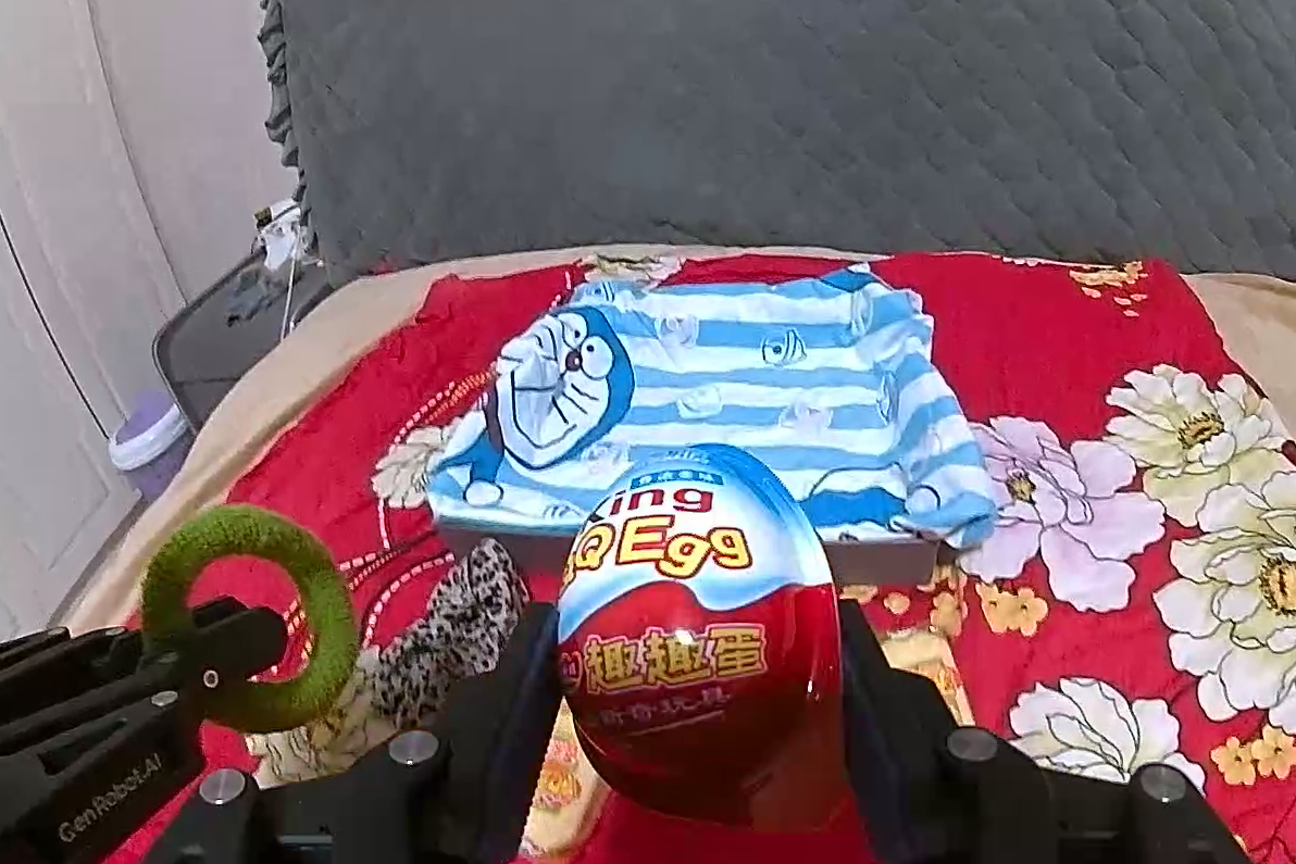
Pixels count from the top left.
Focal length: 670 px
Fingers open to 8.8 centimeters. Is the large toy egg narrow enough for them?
Yes.
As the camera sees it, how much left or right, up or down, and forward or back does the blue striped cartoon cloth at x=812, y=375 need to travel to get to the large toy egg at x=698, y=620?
8.7 centimeters left, 7.8 centimeters down and 40.3 centimeters back.
